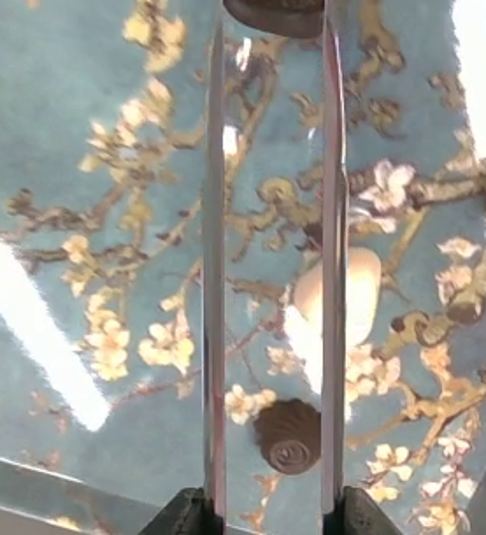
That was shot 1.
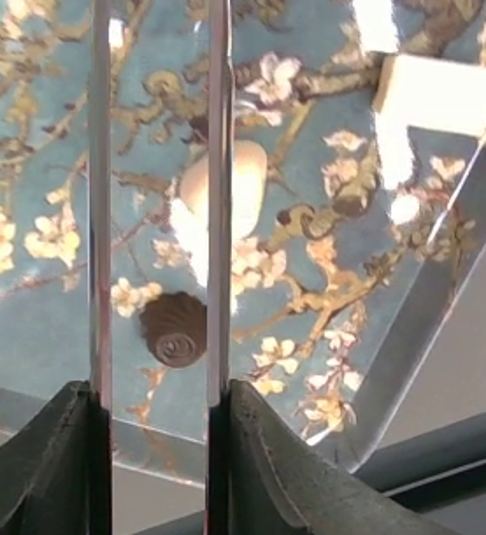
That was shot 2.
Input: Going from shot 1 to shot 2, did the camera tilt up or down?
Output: down
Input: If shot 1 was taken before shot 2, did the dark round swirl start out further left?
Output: no
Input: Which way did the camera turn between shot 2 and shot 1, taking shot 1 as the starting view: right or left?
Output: right
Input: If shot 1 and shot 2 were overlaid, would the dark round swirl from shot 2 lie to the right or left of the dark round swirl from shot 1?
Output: left
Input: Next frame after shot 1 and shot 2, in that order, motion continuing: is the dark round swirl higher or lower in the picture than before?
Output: higher
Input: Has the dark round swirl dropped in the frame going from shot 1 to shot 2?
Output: no
